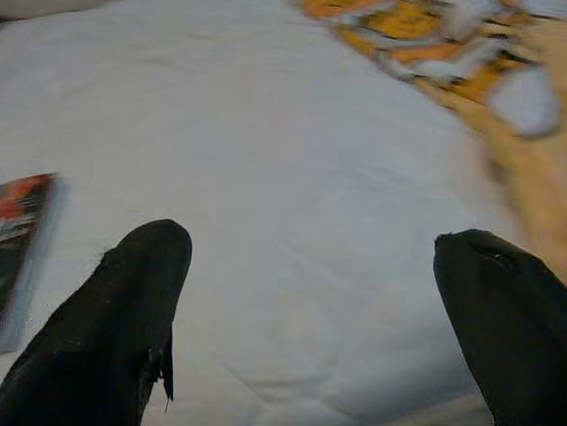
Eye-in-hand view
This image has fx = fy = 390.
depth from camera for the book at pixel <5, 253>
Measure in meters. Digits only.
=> 0.345
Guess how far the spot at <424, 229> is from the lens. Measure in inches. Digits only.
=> 12.9
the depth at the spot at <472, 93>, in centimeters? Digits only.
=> 42.2
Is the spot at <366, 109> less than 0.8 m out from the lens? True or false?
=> True.
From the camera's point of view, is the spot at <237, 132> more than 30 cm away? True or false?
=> True.
